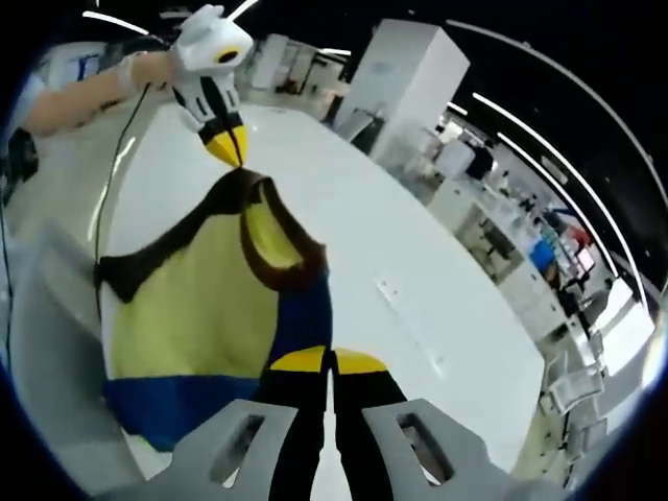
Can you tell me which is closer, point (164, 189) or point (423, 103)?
point (164, 189)

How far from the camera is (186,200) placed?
18.36 inches

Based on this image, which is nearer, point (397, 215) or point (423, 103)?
point (397, 215)

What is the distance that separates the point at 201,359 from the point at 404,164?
333.1cm

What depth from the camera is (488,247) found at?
2.467 meters

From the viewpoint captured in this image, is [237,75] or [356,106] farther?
[237,75]

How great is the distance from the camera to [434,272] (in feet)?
2.085

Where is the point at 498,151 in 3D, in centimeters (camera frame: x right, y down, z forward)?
(558.8, -332.2, 521.7)

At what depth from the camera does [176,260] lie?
31.6 cm

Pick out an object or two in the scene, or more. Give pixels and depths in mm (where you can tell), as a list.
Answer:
- garment [209,313]
- white table [418,271]: 606 mm

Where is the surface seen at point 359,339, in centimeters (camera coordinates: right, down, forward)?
(5.6, 16.4, 39.1)

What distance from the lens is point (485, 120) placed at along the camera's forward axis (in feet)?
15.732

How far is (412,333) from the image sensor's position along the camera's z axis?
44.2 centimetres

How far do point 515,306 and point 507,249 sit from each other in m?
1.164

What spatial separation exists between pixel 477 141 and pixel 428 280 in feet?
16.254

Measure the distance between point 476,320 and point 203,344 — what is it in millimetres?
701

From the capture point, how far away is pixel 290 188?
66.6 cm

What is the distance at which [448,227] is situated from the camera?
7.003ft
